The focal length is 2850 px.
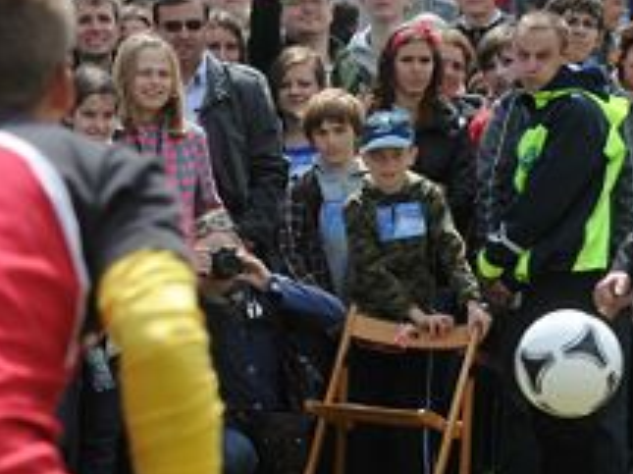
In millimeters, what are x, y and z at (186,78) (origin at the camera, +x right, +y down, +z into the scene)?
(-598, -733, 13164)

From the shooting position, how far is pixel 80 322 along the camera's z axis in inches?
170

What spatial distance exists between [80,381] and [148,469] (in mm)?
7407

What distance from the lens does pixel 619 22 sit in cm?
1581

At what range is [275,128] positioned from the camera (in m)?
12.8

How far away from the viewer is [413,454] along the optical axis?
1275 cm

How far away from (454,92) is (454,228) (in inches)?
38.9

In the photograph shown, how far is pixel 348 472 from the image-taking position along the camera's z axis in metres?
12.9

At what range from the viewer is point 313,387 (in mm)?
12658

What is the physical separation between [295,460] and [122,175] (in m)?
8.05

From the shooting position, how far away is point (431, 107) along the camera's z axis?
13179mm

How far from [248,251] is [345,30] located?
150 inches

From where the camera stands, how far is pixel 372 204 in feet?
40.8

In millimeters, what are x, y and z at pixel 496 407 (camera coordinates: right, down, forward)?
(822, 781, 13030)

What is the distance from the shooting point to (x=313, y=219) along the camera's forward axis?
42.1 ft

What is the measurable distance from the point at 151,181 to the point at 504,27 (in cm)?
1009

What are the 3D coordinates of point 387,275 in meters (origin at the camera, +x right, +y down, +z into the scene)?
(0.31, 0.17, 12.47)

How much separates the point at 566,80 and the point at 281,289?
1528mm
